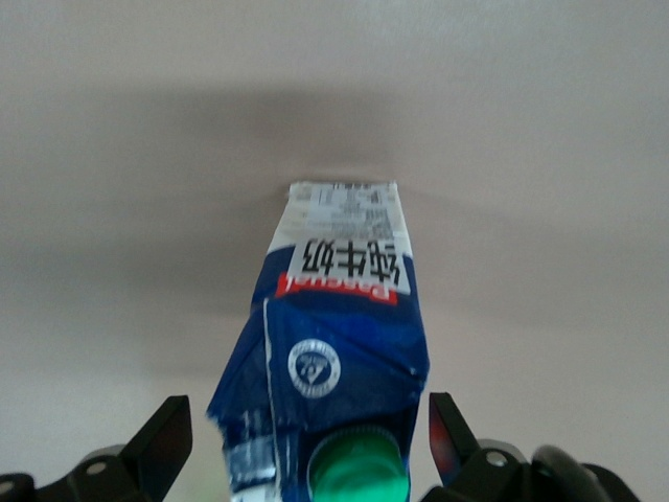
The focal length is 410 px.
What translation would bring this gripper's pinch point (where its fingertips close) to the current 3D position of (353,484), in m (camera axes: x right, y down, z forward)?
(0.016, 0.009, -0.045)

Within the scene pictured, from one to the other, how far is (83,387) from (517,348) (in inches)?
15.92

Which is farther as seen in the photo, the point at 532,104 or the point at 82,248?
the point at 82,248

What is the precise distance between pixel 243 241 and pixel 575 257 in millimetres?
252

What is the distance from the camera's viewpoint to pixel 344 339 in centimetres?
13.5

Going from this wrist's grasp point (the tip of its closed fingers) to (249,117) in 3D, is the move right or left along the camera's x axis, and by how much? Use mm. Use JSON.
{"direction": "left", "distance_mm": 47}

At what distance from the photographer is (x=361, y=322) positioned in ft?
0.46

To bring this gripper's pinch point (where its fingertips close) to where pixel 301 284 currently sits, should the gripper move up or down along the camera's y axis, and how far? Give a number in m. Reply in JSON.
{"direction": "up", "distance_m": 0.048}

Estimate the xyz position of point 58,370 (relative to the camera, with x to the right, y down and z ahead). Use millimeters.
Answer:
(-263, 111, 378)

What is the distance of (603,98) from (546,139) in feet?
0.13

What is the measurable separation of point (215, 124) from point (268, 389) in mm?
205

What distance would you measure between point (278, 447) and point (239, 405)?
0.02 meters

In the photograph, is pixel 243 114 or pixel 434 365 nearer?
pixel 243 114

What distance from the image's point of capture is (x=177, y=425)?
5.35 inches

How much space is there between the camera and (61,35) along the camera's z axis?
0.25 meters

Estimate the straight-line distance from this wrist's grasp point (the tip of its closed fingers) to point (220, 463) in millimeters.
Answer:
333

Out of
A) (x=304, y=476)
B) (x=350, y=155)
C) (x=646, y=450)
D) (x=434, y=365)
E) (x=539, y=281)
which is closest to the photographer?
(x=304, y=476)

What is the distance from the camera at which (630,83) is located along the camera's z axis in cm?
24.8

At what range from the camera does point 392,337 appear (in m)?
0.14

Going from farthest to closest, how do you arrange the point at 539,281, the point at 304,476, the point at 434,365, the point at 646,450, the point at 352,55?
the point at 646,450
the point at 434,365
the point at 539,281
the point at 352,55
the point at 304,476

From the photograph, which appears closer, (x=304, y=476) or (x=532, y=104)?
(x=304, y=476)

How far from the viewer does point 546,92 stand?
252 millimetres

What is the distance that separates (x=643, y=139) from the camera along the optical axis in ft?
0.86

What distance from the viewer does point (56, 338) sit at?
36.0 cm

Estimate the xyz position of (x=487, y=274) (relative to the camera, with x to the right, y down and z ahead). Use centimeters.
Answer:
(11.7, 1.7, 31.3)

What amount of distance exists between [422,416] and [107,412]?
0.31 m

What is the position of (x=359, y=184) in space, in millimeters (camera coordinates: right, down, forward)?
(15, -47, 281)
